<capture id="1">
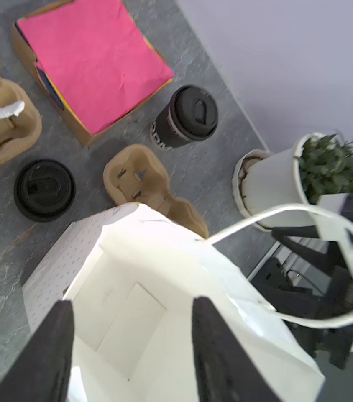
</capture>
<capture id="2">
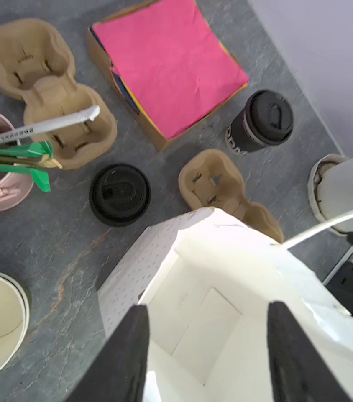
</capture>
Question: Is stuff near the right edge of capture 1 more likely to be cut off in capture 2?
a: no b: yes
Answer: b

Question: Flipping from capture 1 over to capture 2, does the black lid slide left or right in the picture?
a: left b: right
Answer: b

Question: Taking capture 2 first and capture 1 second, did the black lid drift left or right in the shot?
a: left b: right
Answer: a

